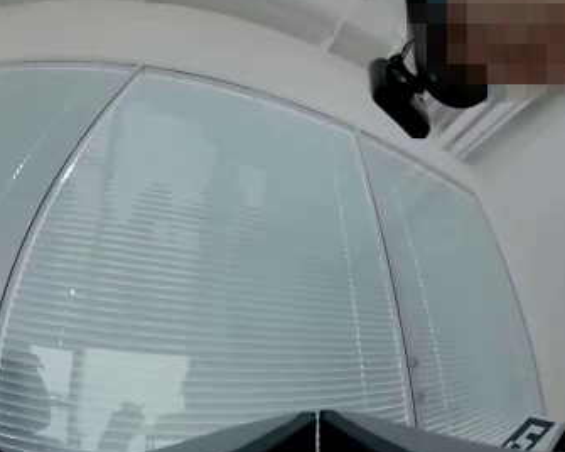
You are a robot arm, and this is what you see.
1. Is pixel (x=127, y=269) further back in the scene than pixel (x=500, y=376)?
No
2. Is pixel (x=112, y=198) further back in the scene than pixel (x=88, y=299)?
Yes
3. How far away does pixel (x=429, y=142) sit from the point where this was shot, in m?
About 1.797 metres
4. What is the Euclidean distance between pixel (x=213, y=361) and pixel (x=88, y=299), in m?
About 0.326 metres
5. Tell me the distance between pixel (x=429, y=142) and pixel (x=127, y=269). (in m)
About 2.056 metres
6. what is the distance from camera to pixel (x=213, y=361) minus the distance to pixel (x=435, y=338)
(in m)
About -0.240 metres
